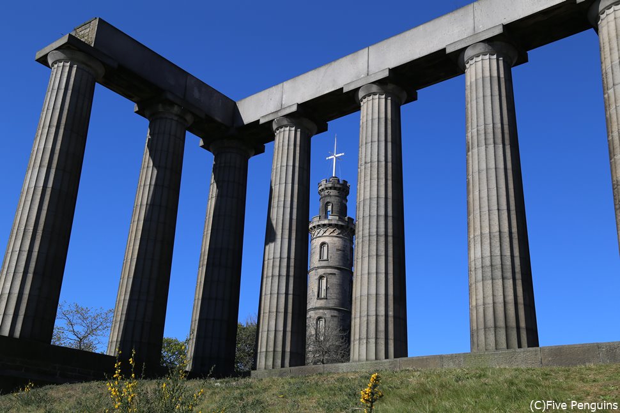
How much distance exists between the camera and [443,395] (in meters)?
17.5

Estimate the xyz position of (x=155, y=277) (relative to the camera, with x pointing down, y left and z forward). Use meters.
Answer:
(3.64, 7.89, 33.44)

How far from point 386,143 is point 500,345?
11795 millimetres

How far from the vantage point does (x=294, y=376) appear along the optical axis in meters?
26.8

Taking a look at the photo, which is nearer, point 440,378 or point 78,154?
point 440,378

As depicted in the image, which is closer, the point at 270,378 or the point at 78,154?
the point at 270,378

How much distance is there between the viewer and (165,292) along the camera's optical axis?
3409 centimetres

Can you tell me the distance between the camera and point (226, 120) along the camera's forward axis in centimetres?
3984

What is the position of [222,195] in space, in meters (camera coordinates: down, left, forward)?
(-0.64, 5.16, 38.59)

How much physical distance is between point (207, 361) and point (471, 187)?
54.2 ft

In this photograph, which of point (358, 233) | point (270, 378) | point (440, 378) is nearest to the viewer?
point (440, 378)

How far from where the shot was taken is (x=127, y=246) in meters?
34.4

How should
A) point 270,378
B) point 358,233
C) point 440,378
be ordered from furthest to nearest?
1. point 358,233
2. point 270,378
3. point 440,378

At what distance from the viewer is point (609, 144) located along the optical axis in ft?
85.6

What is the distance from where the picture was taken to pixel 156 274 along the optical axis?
1323 inches

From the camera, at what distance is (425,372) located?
2191 centimetres

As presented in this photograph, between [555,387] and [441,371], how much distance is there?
523cm

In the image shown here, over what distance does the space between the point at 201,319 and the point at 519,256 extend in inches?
690

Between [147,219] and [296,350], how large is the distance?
10286 millimetres

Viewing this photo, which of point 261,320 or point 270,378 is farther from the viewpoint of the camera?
point 261,320

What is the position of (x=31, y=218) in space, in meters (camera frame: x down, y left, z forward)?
(0.55, 12.55, 29.56)

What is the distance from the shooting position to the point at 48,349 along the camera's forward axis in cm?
2778

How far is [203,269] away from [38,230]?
1055cm
